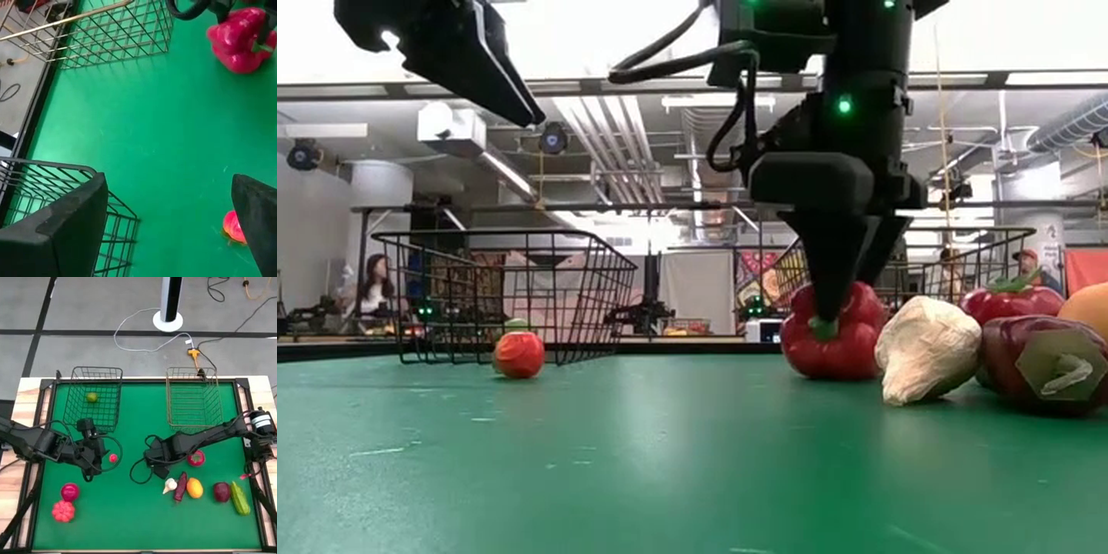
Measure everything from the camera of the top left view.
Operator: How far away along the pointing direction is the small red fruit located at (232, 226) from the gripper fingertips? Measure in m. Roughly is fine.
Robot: 0.10
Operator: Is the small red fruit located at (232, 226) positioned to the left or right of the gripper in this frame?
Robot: right
